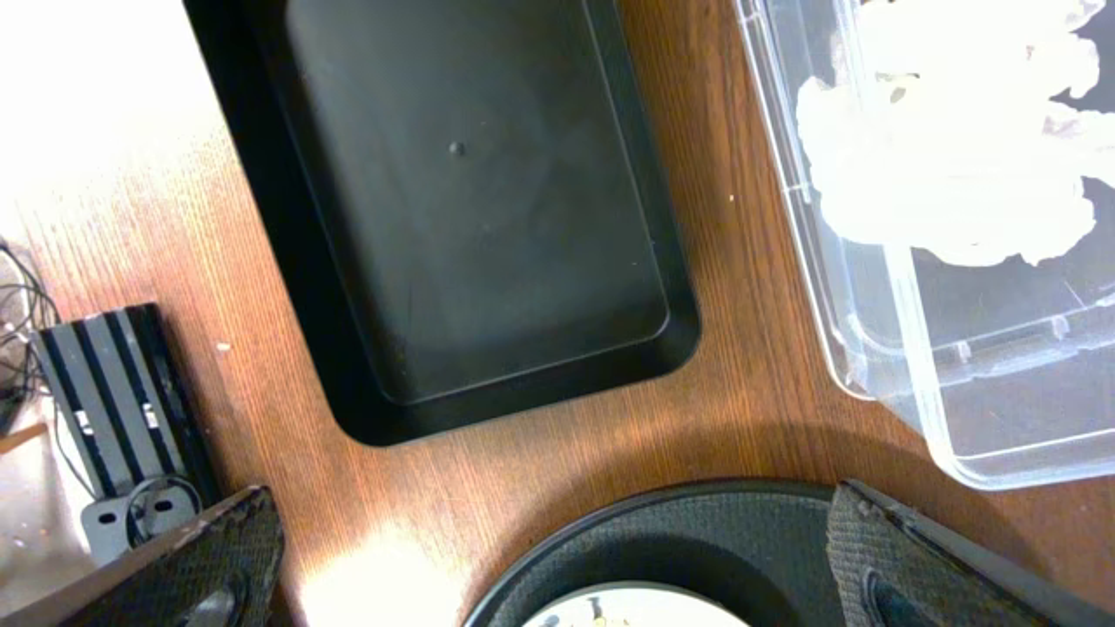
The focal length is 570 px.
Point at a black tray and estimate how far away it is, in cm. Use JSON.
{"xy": [436, 115], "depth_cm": 29.5}
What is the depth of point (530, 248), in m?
0.303
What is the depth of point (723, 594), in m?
0.325
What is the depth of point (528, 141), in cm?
29.4
